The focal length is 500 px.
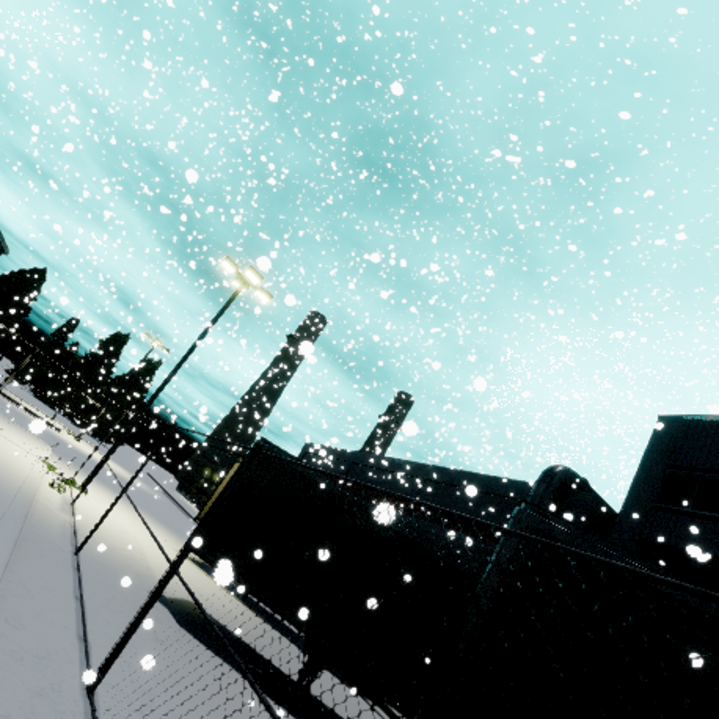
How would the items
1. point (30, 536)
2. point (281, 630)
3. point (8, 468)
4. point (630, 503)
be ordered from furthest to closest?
point (630, 503), point (281, 630), point (8, 468), point (30, 536)

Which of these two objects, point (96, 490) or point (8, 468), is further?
point (96, 490)

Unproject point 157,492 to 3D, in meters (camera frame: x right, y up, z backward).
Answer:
(-17.96, -11.84, -42.82)

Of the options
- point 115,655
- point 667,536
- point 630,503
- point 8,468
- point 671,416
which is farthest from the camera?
point 671,416

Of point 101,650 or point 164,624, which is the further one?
point 164,624

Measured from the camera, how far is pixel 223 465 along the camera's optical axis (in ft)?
202

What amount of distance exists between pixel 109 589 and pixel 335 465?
33.0 meters

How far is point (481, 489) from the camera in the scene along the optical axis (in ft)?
88.7

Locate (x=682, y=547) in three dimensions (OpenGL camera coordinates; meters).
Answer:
(11.25, -6.66, -18.21)

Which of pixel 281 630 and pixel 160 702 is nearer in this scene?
pixel 160 702

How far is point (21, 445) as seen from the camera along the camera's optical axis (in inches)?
647

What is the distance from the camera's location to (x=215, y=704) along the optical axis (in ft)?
23.2

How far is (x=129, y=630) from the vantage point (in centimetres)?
513

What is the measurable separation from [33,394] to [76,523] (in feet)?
201

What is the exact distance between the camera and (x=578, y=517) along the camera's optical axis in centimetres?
2190

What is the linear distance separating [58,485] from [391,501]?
22.3 m

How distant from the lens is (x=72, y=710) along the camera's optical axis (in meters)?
4.40

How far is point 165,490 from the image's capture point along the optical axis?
48.2 meters

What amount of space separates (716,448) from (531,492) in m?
6.99

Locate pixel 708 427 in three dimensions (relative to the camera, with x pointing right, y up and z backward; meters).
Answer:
(13.57, -2.76, -20.56)

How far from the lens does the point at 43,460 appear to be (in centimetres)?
1580

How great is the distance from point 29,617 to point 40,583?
1369 mm

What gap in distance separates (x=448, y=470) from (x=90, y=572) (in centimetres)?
2376
